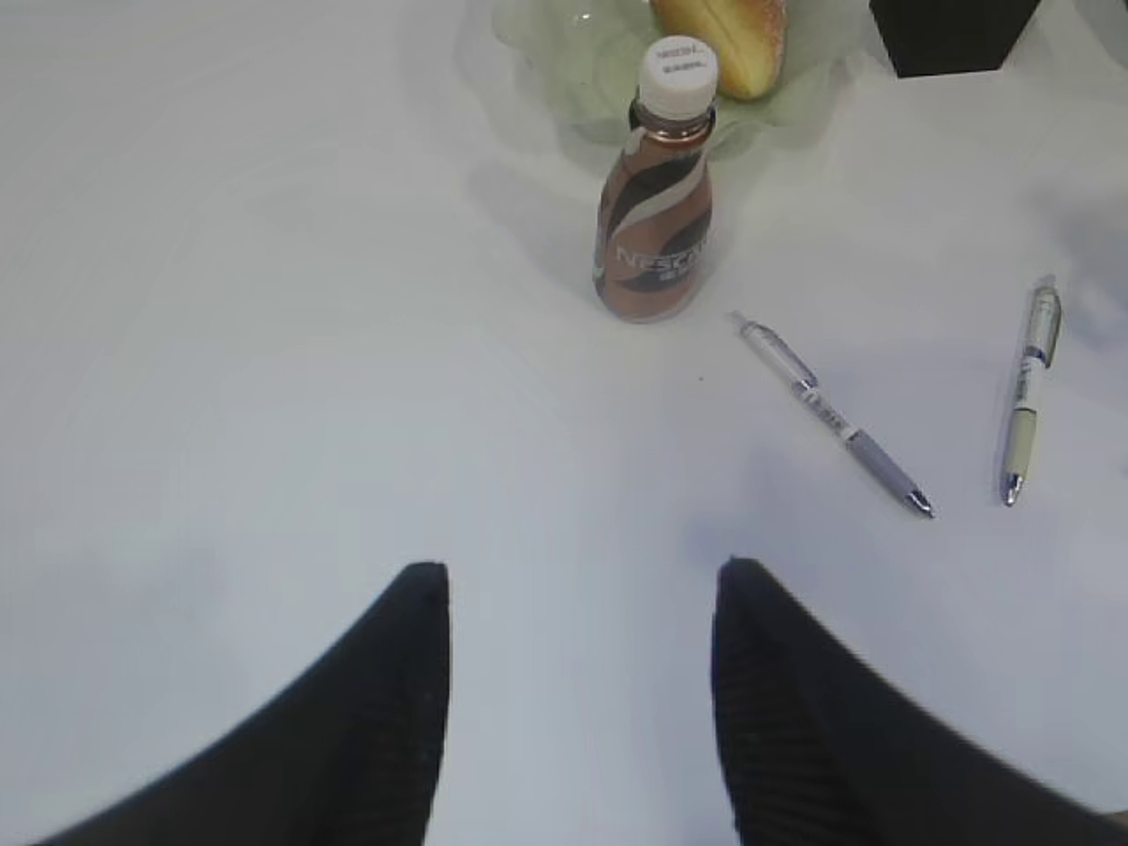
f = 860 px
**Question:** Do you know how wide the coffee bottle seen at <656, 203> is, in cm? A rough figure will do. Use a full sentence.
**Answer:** The physical width of the coffee bottle seen at <656, 203> comes out to 5 centimetres.

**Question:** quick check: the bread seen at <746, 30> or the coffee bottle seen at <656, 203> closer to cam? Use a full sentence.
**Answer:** The nearer to the camera, of the bread seen at <746, 30> and the coffee bottle seen at <656, 203>, is the coffee bottle.

